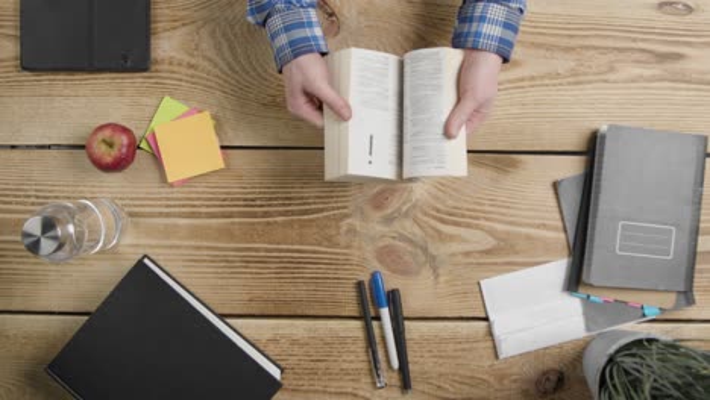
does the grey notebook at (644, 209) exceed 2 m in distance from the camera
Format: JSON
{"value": false}
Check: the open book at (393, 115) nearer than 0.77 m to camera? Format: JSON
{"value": false}
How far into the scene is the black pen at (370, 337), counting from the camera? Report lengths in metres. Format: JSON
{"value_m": 1.114}
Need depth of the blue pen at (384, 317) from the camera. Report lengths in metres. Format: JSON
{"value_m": 1.113}
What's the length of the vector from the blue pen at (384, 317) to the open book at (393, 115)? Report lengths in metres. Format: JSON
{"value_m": 0.278}
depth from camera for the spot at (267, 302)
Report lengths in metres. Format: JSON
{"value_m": 1.133}
